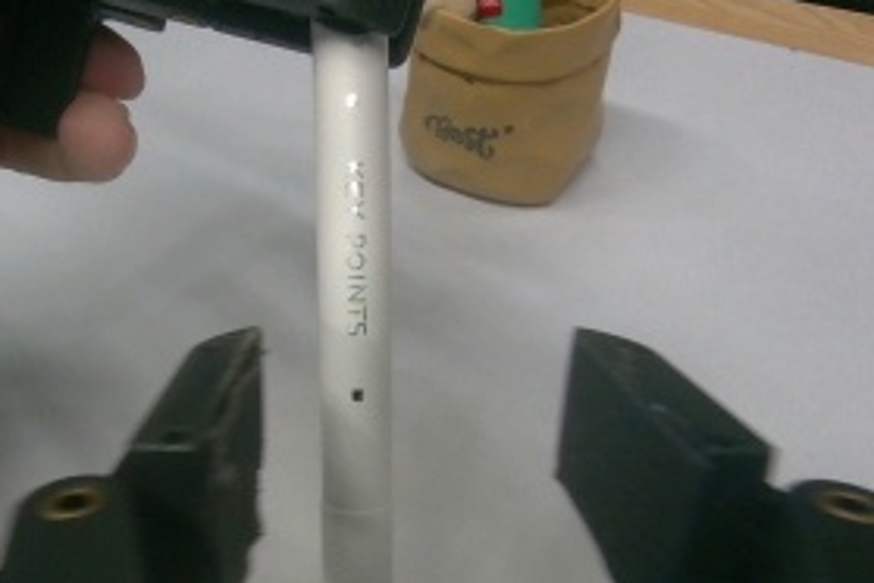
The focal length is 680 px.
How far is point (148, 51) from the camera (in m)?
0.42
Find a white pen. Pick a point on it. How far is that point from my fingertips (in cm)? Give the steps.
Where the fingertips would meet: pixel (400, 387), depth ≈ 11.2 cm
White pen: pixel (349, 57), depth ≈ 11.1 cm
Ahead = object depth − fingertip depth = 11.1 − 11.2 = -0.1 cm
Right of the fingertips ≈ -0.8 cm
Down from the fingertips ≈ -5.4 cm
Distance = √(ahead² + right² + down²) = √((-0.1)² + (-0.8)² + (-5.4)²) = 5.5 cm
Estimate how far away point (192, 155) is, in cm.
34.1
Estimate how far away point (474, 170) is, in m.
0.28
